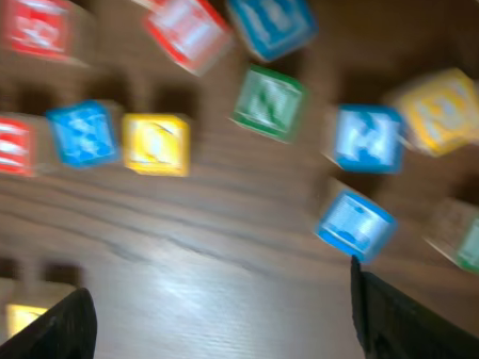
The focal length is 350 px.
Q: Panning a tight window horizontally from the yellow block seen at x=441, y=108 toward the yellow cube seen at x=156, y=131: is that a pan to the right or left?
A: left
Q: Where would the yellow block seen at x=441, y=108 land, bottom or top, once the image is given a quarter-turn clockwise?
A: bottom
